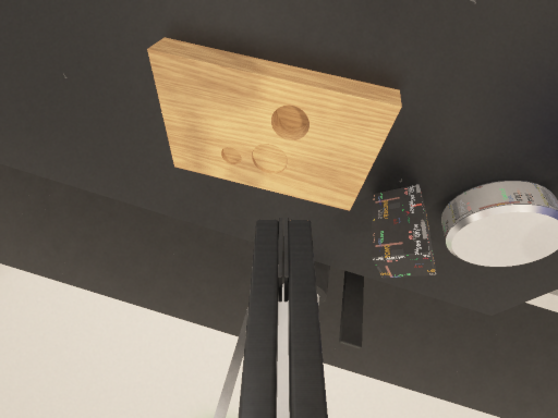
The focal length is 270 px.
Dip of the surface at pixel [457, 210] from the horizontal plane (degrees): 90 deg
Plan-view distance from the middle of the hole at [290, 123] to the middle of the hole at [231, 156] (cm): 6.6 centimeters
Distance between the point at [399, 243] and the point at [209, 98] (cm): 18.6 centimeters
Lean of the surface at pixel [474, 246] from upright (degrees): 90 deg
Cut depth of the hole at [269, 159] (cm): 0.4 centimeters
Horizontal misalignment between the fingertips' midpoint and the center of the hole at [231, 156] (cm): 8.6 centimeters
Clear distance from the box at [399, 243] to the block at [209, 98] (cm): 1.9 centimeters
